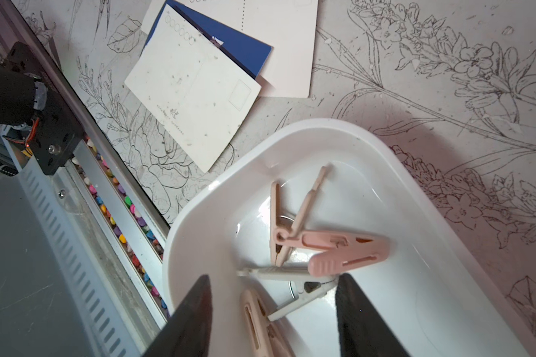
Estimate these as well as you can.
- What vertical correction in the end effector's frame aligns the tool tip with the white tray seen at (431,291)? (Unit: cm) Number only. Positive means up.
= -7
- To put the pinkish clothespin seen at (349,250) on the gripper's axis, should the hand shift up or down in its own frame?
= down
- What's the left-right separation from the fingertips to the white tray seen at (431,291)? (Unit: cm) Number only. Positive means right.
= 10
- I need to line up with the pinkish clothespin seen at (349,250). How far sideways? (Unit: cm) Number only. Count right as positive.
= 5
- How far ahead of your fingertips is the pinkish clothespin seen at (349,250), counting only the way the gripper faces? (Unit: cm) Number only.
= 6
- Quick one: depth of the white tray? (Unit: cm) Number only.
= 17
